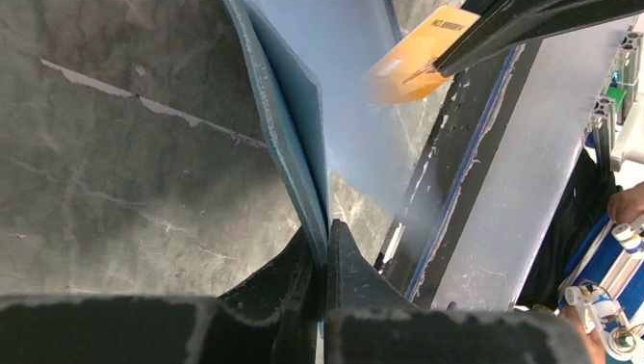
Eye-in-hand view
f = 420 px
Prompt: The spot at pixel (103, 262) — depth? In meters, please. Reply in plain English.
Response: About 0.144 metres.

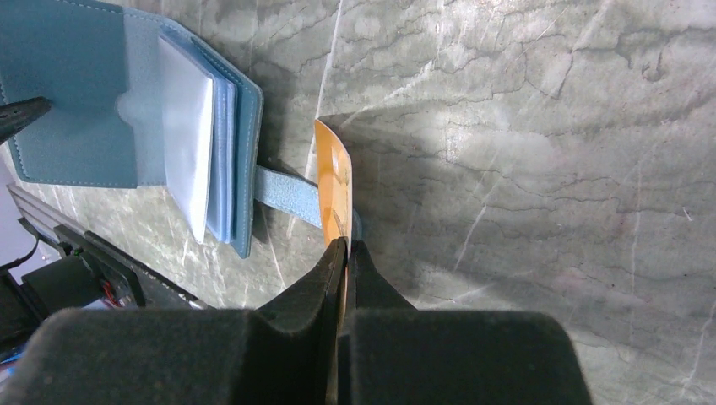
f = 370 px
Prompt: The spot at pixel (687, 182) — depth? In meters, please. Reply in plain English.
Response: About 0.090 metres.

